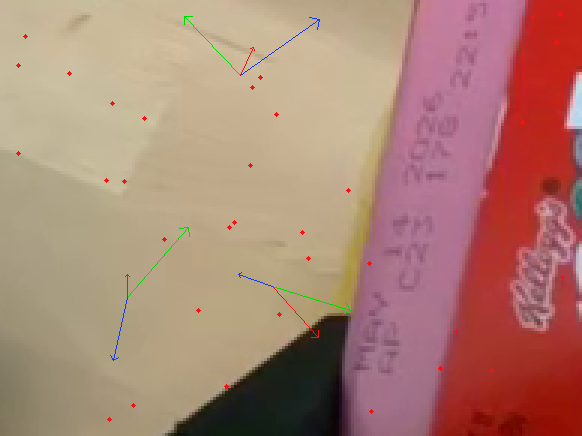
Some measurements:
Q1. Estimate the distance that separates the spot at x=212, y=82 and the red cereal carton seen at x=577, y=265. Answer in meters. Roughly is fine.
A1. 0.20

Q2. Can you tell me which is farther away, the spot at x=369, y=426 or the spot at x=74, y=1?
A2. spot at x=74, y=1

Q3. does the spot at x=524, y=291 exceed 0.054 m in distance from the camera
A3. Yep

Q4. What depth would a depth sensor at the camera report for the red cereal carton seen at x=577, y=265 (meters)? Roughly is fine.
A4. 0.08

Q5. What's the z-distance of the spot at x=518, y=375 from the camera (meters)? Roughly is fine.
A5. 0.08

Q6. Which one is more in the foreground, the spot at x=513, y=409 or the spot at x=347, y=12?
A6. spot at x=513, y=409

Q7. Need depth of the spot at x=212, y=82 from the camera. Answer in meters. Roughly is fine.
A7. 0.27

